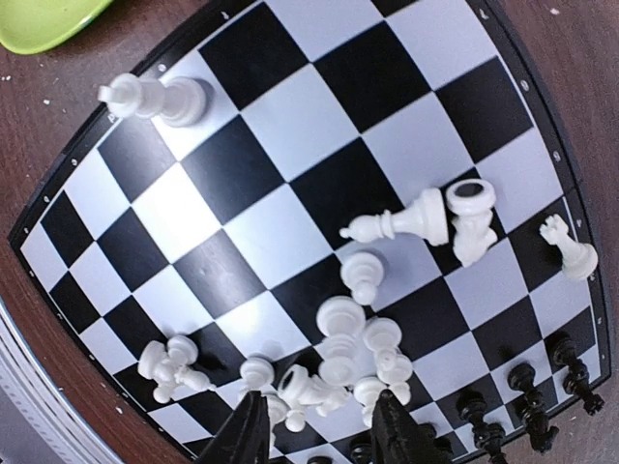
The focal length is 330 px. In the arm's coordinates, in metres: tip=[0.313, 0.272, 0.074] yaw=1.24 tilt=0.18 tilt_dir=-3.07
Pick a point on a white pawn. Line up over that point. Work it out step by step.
White pawn: at (578, 256)
Going straight down, the gripper lands at: (326, 332)
Offset right in the picture ≈ 0.106 m
Offset up in the picture ≈ 0.037 m
Picture right, in the arm's axes = (cos(yaw), sin(yaw)) = (cos(1.24), sin(1.24)) = (0.325, 0.946)
Picture up, in the arm's axes = (-sin(yaw), cos(yaw)) = (-0.946, 0.325)
Move = offset right * picture right + offset up * picture up = 0.106 * (0.325, 0.946) + 0.037 * (-0.946, 0.325) = (-0.001, 0.112) m
New position = tip + move = (0.313, 0.272) + (-0.001, 0.112) = (0.312, 0.384) m
Length of the move = sqrt((-0.001)^2 + 0.112^2) = 0.112 m
Already lined up (within 0.02 m)? 0.112 >= 0.02, so no
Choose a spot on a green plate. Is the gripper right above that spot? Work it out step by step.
Green plate: at (68, 16)
Going straight down, the gripper lands at: (326, 332)
Offset right in the picture ≈ -0.132 m
Offset up in the picture ≈ 0.159 m
Picture right, in the arm's axes = (cos(yaw), sin(yaw)) = (cos(1.24), sin(1.24)) = (0.325, 0.946)
Picture up, in the arm's axes = (-sin(yaw), cos(yaw)) = (-0.946, 0.325)
Move = offset right * picture right + offset up * picture up = -0.132 * (0.325, 0.946) + 0.159 * (-0.946, 0.325) = (-0.193, -0.073) m
New position = tip + move = (0.313, 0.272) + (-0.193, -0.073) = (0.120, 0.199) m
Length of the move = sqrt((-0.193)^2 + (-0.073)^2) = 0.206 m
Lined up (within 0.02 m)? 0.206 >= 0.02, so no
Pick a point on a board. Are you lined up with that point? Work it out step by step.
Board: at (160, 231)
Going straight down, the gripper lands at: (326, 332)
Offset right in the picture ≈ -0.070 m
Offset up in the picture ≈ 0.045 m
Picture right, in the arm's axes = (cos(yaw), sin(yaw)) = (cos(1.24), sin(1.24)) = (0.325, 0.946)
Picture up, in the arm's axes = (-sin(yaw), cos(yaw)) = (-0.946, 0.325)
Move = offset right * picture right + offset up * picture up = -0.070 * (0.325, 0.946) + 0.045 * (-0.946, 0.325) = (-0.065, -0.052) m
New position = tip + move = (0.313, 0.272) + (-0.065, -0.052) = (0.248, 0.220) m
Length of the move = sqrt((-0.065)^2 + (-0.052)^2) = 0.083 m
Lined up (within 0.02 m)? 0.083 >= 0.02, so no
